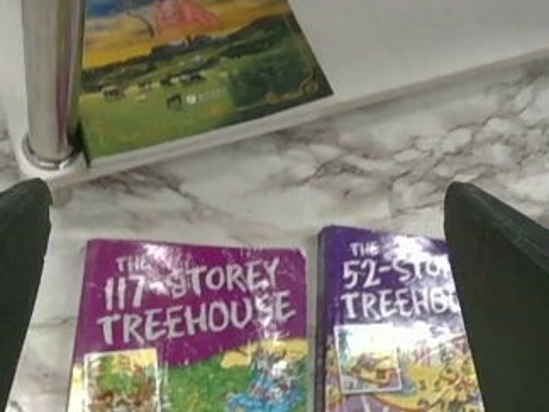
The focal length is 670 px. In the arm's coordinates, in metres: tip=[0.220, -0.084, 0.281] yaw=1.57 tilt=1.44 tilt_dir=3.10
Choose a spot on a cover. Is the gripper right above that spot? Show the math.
Cover: pixel (194, 46)
Spot straight below the gripper: (135, 386)
Offset right in the image: about 0.009 m
Offset up in the image: about 0.179 m
Image right, in the arm's axes = (cos(yaw), sin(yaw)) = (cos(1.57), sin(1.57)) = (0.001, 1.000)
Image up, in the arm's axes = (-sin(yaw), cos(yaw)) = (-1.000, 0.001)
Move = offset right * image right + offset up * image up = 0.009 * (0.001, 1.000) + 0.179 * (-1.000, 0.001) = (-0.179, 0.009) m
New position = tip + move = (0.220, -0.084) + (-0.179, 0.009) = (0.041, -0.075) m
Length of the move = sqrt((-0.179)^2 + 0.009^2) = 0.179 m
Lined up (within 0.02 m)? 0.179 >= 0.02, so no
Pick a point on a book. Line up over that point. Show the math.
Book: pixel (190, 363)
Spot straight below the gripper: (135, 386)
Offset right in the image: about 0.029 m
Offset up in the image: about 0.013 m
Image right, in the arm's axes = (cos(yaw), sin(yaw)) = (cos(1.57), sin(1.57)) = (0.001, 1.000)
Image up, in the arm's axes = (-sin(yaw), cos(yaw)) = (-1.000, 0.001)
Move = offset right * image right + offset up * image up = 0.029 * (0.001, 1.000) + 0.013 * (-1.000, 0.001) = (-0.013, 0.029) m
New position = tip + move = (0.220, -0.084) + (-0.013, 0.029) = (0.207, -0.055) m
Length of the move = sqrt((-0.013)^2 + 0.029^2) = 0.032 m
Lined up to begin with (within 0.02 m)? 0.032 >= 0.02, so no
